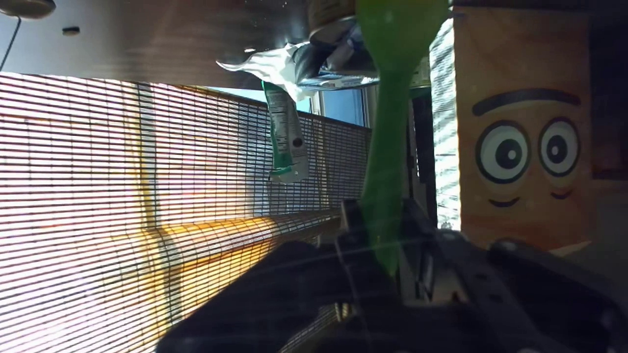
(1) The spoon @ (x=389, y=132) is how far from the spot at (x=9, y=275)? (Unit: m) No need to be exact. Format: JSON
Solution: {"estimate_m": 1.02}
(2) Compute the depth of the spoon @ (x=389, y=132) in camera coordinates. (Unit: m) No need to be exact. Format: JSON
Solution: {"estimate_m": 0.15}
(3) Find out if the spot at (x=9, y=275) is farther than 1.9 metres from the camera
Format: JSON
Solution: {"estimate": false}
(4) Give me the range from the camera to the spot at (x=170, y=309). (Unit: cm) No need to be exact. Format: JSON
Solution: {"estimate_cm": 113}
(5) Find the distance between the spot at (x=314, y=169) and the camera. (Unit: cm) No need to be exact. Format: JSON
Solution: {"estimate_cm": 174}
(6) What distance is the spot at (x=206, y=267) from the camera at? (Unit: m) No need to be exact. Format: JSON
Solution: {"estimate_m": 1.23}
